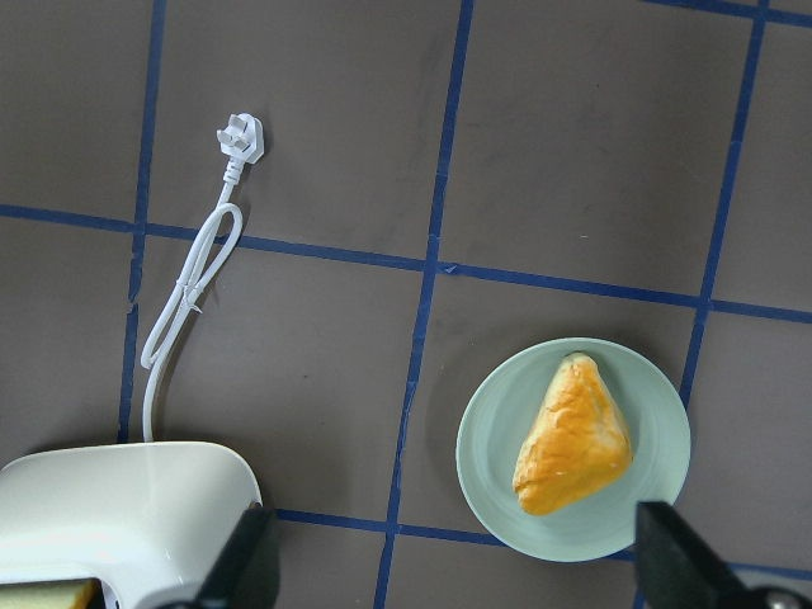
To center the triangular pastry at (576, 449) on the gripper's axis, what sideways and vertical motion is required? right: 12.1 cm, down: 8.6 cm
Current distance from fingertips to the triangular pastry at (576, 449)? approx 33.5 cm
